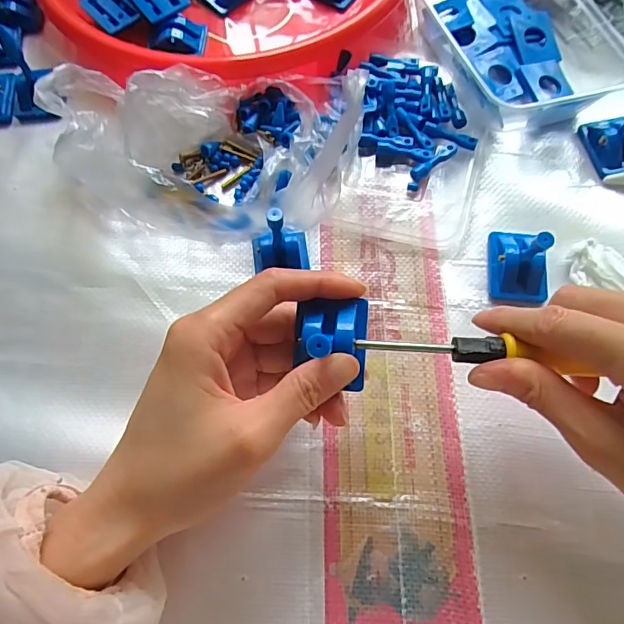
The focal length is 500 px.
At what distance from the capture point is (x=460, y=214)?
1.073ft

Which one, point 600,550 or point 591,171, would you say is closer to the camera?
point 600,550

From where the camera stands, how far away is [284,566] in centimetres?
24.7

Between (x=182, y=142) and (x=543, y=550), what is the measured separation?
32.3 centimetres

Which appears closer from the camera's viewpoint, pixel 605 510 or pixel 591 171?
pixel 605 510

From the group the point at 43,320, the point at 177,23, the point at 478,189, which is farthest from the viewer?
the point at 177,23

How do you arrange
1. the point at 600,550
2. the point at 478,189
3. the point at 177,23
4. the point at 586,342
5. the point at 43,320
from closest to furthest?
the point at 586,342 < the point at 600,550 < the point at 43,320 < the point at 478,189 < the point at 177,23

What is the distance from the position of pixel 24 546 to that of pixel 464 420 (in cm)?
21.2

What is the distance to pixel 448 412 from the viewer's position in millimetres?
275

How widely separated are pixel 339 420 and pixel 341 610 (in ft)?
0.307

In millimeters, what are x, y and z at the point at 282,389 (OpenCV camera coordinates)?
(-12, 33, 213)

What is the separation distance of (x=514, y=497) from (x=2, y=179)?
380 mm

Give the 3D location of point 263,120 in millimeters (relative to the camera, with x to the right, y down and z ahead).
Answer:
(-34, -134, 350)

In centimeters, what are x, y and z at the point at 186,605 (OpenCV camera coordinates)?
(-6.1, 14.1, 24.0)

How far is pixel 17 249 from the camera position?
320 mm

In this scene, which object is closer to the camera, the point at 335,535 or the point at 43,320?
the point at 335,535

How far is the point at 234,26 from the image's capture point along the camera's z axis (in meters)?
0.400

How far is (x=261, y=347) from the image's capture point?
0.247 m

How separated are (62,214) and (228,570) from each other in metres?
0.243

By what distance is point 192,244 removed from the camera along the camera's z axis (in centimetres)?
32.4

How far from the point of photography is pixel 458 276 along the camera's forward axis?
1.020ft

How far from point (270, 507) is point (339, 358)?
9.4cm

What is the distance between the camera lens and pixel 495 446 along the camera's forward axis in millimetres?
270
